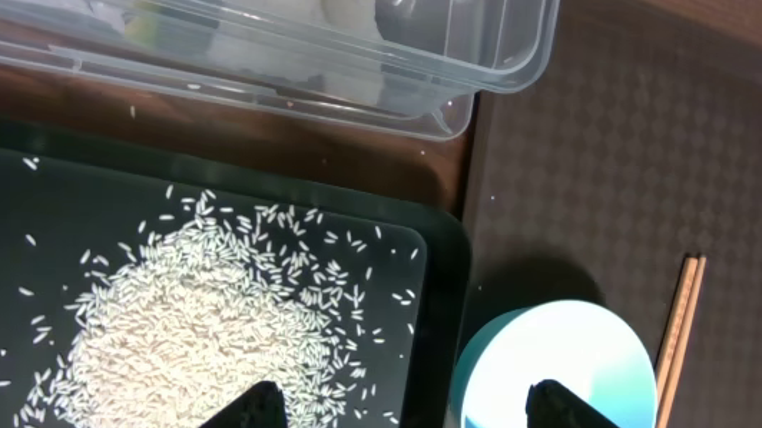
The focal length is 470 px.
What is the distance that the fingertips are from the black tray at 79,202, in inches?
Something like 8.3 inches.
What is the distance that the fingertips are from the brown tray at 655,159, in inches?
Something like 11.8 inches.
